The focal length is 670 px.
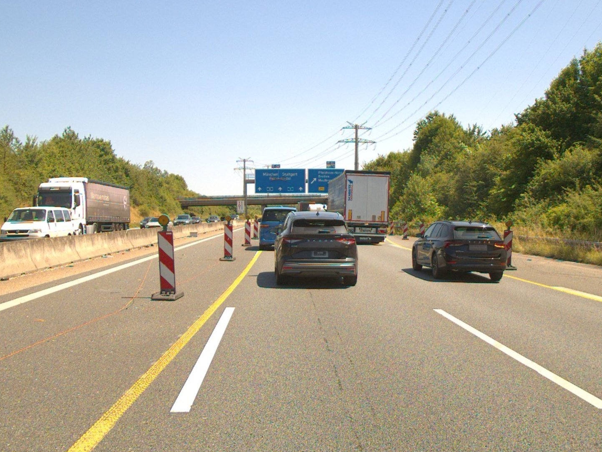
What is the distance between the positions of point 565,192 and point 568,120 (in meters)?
8.53

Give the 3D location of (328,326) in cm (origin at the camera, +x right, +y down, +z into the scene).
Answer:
(38, 134, 946)

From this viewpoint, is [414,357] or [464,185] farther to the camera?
[464,185]

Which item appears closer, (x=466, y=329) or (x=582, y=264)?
(x=466, y=329)

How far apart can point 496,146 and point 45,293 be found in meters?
47.1

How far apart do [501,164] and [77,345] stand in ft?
161

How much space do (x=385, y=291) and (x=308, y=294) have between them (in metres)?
1.83

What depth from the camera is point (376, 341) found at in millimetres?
8357

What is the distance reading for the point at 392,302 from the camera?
12.1m

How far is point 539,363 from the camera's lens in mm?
7135

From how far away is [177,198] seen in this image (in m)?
12.5

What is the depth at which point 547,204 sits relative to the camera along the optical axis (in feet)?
127

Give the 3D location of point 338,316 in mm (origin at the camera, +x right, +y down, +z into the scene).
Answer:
(582, 1334, 10432)

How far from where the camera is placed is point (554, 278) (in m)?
17.8

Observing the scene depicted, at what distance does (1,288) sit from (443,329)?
30.6 ft

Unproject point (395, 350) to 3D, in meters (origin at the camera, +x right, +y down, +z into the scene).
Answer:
(1.09, 1.37, 7.77)

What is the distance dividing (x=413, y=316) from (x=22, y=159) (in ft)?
248

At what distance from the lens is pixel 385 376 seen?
6.57m

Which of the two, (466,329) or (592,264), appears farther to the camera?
(592,264)

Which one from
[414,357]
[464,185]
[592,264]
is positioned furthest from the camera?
[464,185]

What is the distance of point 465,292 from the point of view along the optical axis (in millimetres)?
14146

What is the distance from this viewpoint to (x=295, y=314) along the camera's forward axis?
10434 mm

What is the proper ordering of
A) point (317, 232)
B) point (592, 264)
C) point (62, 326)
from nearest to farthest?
point (62, 326) < point (317, 232) < point (592, 264)
